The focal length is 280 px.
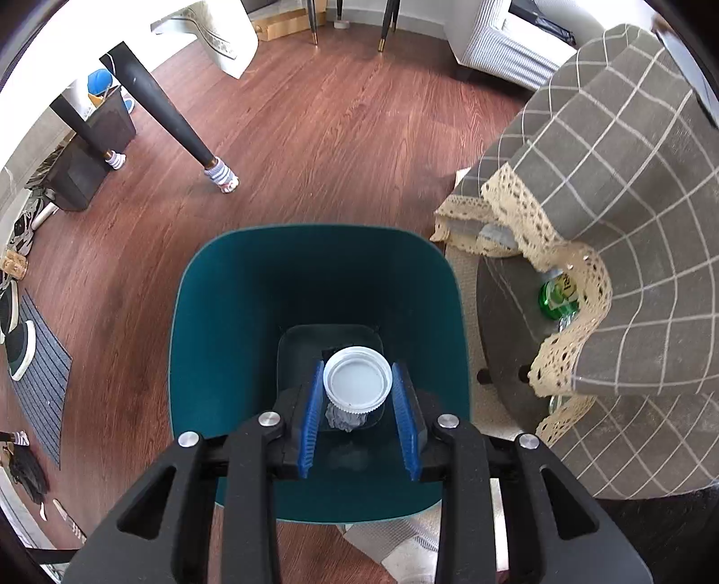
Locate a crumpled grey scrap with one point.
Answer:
(344, 416)

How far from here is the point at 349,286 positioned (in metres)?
0.325

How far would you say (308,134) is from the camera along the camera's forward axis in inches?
24.13

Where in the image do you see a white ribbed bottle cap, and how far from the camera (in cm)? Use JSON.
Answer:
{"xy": [358, 380], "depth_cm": 12.5}

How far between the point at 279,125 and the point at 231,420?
2.323ft

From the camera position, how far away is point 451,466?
6.0cm

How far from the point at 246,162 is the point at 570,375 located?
71.2 cm

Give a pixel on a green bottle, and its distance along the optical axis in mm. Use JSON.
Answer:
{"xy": [557, 297], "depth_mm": 320}

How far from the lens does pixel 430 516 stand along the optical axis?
372 mm

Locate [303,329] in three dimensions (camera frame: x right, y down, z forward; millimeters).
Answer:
(-92, 53, 462)

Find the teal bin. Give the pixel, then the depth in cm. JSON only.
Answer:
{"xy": [211, 342], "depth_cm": 23.6}

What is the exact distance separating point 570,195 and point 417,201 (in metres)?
0.452

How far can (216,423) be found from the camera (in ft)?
0.722

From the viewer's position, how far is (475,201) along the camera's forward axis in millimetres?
370

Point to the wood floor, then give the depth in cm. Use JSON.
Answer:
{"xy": [315, 148], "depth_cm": 59.7}

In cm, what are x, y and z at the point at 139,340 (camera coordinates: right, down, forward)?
(-45.6, 8.8, 44.0)

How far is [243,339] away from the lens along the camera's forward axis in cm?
31.2

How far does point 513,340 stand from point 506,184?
248 millimetres

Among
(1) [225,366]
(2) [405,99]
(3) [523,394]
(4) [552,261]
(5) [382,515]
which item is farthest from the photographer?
(2) [405,99]

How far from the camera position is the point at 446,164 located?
606 millimetres

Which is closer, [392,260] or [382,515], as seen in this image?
[382,515]

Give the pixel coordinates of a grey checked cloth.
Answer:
(629,234)

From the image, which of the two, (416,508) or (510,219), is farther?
(510,219)
